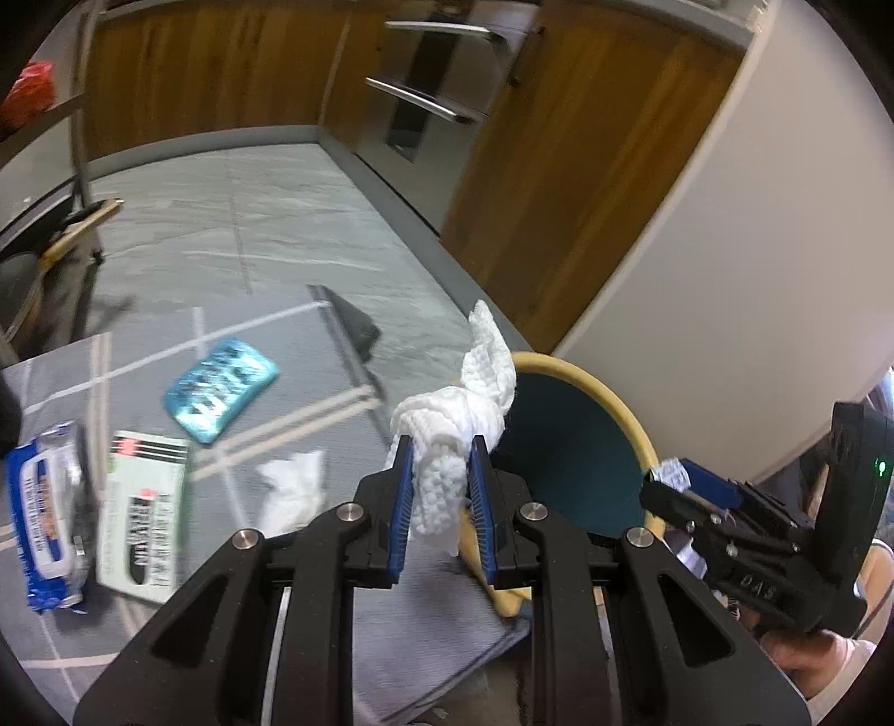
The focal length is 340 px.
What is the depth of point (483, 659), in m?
0.18
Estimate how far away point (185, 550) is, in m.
0.17
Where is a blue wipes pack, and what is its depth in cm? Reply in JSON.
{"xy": [218, 386], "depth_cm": 24.7}
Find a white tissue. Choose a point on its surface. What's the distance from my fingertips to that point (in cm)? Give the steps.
Where the fingertips would meet: pixel (442, 455), depth: about 13.1 cm
White tissue: pixel (442, 422), depth: about 11.1 cm
Ahead = object depth - fingertip depth = 11.1 - 13.1 = -2.0 cm
Right of the fingertips: about 0.0 cm
Down from the fingertips: about -1.6 cm
Straight-line distance = sqrt(ahead^2 + right^2 + down^2) = sqrt((-2.0)^2 + 0.0^2 + (-1.6)^2) = 2.6 cm
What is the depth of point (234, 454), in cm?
22.5
